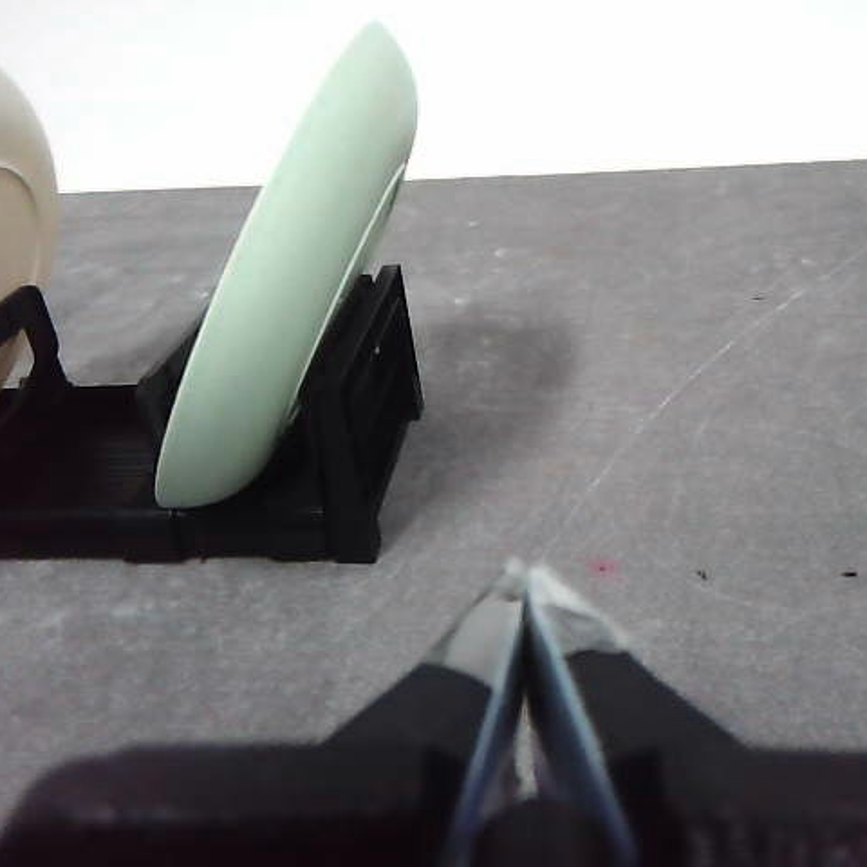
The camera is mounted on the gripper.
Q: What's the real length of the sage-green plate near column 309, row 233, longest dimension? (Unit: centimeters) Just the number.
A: 17.4
